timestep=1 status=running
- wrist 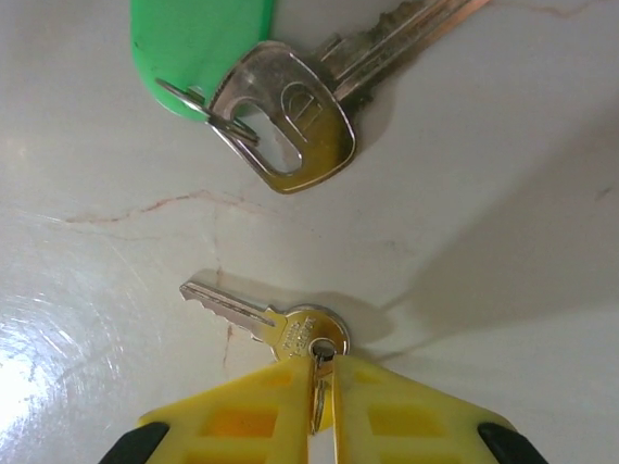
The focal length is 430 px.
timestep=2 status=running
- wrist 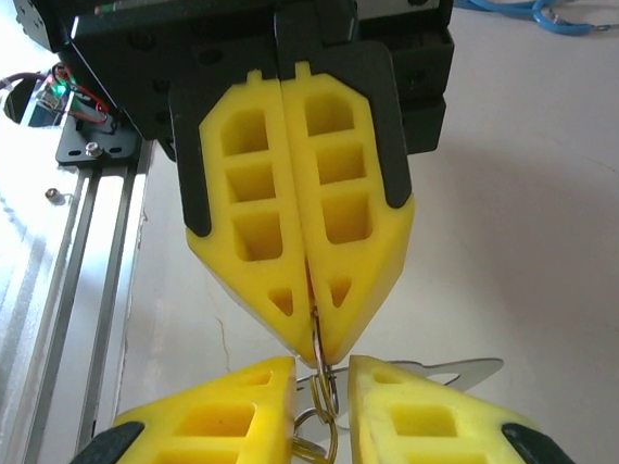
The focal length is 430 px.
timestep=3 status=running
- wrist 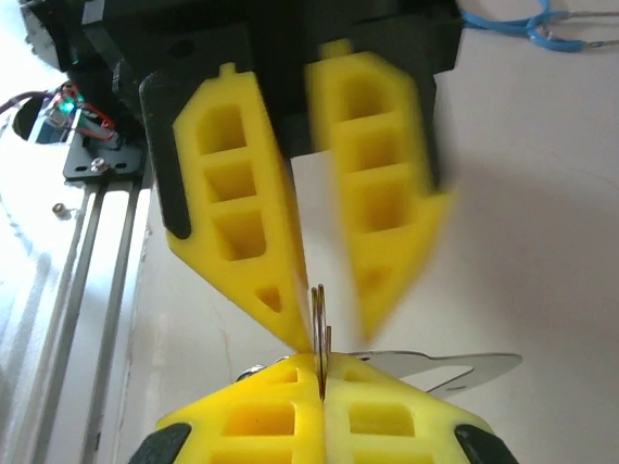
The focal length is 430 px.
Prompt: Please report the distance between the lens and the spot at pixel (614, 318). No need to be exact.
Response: 12 inches.

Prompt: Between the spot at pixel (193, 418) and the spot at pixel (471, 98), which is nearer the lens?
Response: The spot at pixel (193, 418).

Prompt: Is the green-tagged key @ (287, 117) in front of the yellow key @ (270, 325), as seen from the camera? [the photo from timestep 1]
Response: Yes.

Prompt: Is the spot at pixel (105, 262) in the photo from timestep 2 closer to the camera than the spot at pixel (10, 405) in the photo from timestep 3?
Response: No.

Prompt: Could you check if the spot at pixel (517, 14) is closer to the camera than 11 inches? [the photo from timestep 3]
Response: No.

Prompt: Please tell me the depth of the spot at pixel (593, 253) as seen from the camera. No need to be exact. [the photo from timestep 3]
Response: 13 inches.

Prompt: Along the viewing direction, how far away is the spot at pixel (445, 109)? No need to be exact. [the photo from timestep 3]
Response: 17 inches.

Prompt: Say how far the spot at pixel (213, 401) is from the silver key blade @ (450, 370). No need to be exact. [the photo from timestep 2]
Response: 9 inches.

